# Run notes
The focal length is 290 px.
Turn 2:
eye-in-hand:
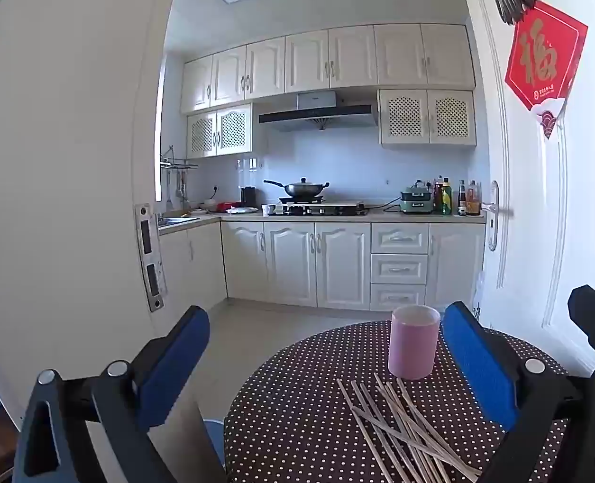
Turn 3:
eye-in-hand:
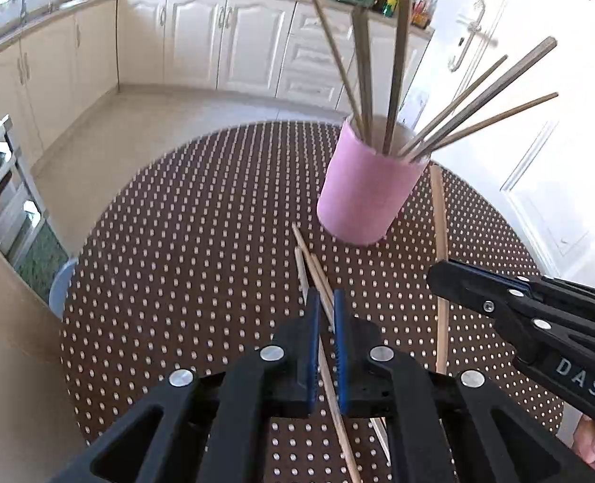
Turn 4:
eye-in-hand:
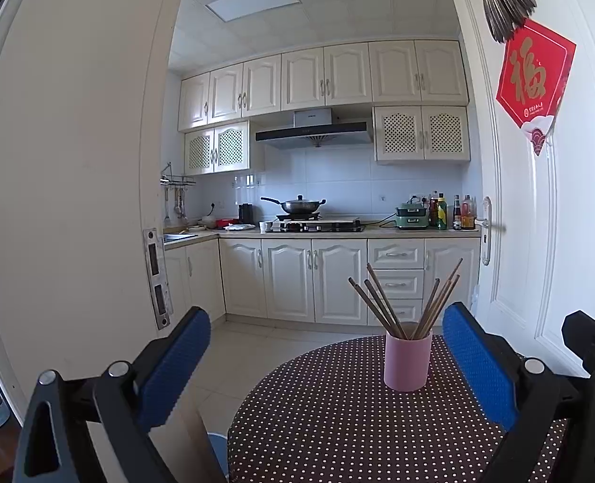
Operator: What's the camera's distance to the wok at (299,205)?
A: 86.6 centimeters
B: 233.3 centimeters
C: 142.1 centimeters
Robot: B
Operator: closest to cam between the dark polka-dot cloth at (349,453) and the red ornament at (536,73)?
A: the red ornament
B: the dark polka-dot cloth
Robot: B
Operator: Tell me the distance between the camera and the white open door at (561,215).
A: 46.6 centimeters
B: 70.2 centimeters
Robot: A
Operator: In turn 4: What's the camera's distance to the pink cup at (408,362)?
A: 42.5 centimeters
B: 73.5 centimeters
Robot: A
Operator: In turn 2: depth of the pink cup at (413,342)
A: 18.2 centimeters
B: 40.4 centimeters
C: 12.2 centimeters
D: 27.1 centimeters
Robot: B
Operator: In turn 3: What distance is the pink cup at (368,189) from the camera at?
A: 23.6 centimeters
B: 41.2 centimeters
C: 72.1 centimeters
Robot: A
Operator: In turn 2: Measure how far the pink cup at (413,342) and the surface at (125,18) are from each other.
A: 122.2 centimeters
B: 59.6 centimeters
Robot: B
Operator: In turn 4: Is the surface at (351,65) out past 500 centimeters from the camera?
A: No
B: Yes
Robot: A
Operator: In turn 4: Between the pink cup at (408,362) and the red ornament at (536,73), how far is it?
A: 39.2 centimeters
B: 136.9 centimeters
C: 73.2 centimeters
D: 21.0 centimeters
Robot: C
